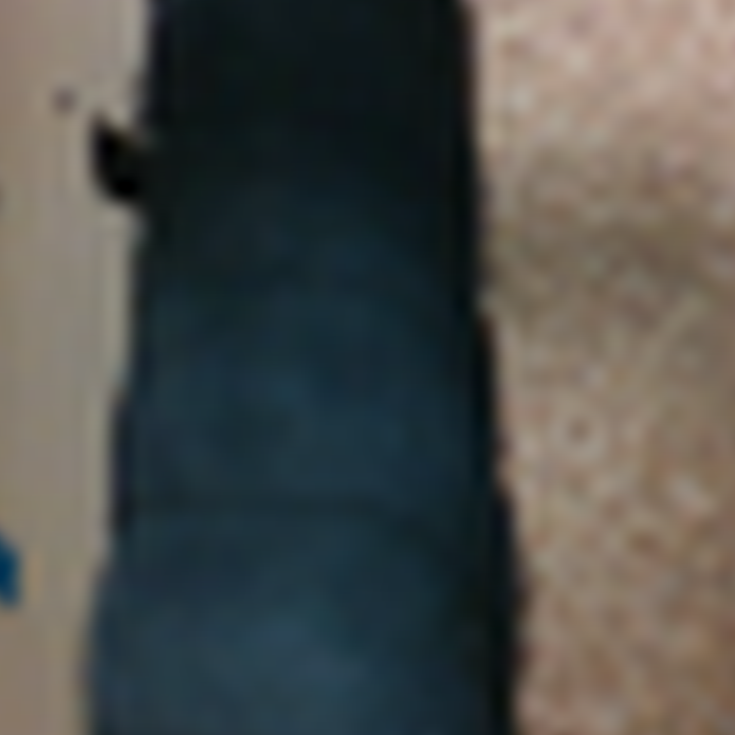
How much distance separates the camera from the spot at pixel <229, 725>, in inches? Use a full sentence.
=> Looking through the camera, the spot at pixel <229, 725> is about 4.9 in away.
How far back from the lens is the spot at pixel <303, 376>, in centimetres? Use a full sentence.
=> Seen from the camera, the spot at pixel <303, 376> lies at a depth of 13.7 cm.
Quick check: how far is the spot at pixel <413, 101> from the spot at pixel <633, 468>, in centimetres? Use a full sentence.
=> The actual distance between the spot at pixel <413, 101> and the spot at pixel <633, 468> is close to 15.5 cm.
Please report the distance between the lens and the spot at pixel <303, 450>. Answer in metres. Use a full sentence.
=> From the viewpoint of this photo, the spot at pixel <303, 450> is 0.133 m away.
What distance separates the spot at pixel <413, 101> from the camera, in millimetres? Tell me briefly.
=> The depth of the spot at pixel <413, 101> is 152 mm.
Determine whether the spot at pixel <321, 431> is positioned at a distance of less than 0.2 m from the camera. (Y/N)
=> Y
